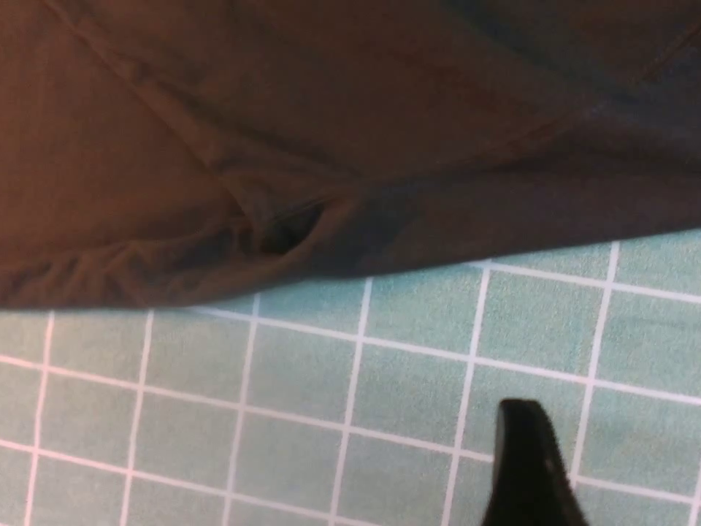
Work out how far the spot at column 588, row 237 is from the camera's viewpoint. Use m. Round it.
0.26

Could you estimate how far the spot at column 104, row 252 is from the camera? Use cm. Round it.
31

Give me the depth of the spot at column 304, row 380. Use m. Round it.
0.29

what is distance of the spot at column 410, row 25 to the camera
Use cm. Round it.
29

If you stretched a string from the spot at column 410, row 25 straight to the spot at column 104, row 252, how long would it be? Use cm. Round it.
17

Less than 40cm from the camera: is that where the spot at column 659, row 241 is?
Yes

